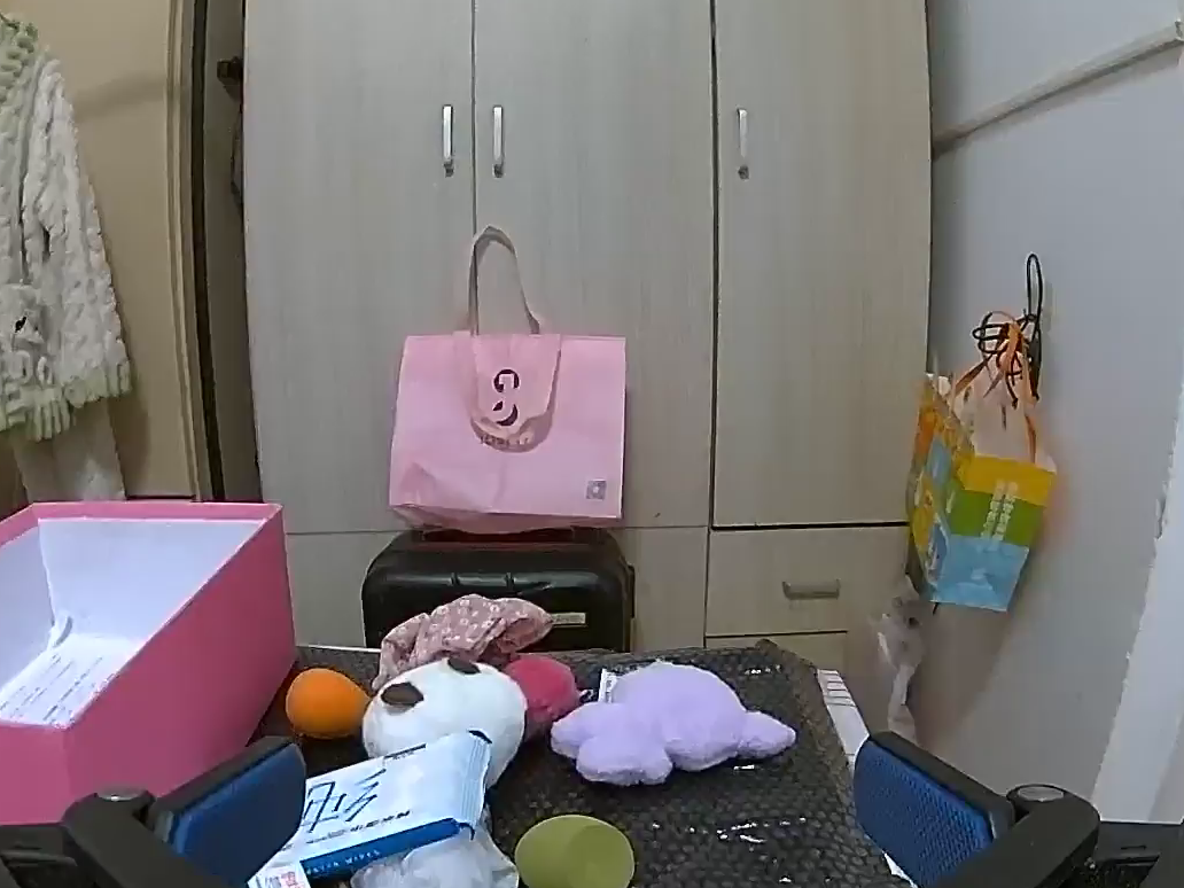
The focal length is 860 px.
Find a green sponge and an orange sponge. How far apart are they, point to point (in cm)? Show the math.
Green sponge: pixel (575, 858), depth ≈ 33.2 cm
Orange sponge: pixel (326, 698), depth ≈ 46.0 cm
Difference in the image plane ≈ 14.5 cm
Depth difference = 46.0 − 33.2 = 12.8 cm
Total distance = √(difference in the image plane² + depth difference²) = √(14.5² + 12.8²) = 19.3 cm
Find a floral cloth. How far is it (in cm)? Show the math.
Location: (464, 629)
Edges: (379, 651), (554, 615)
Size in the image = √((554 − 379)² + (651 − 615)²) = 179 px
Real size ≈ 10.3 cm
Depth = focal length × real size / size in the image = 860 × 10.3 / 179 = 49.5 cm
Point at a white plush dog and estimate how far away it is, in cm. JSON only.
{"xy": [446, 709], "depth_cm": 40.0}
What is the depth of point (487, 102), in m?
1.104
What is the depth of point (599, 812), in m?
0.411
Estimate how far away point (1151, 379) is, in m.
0.665
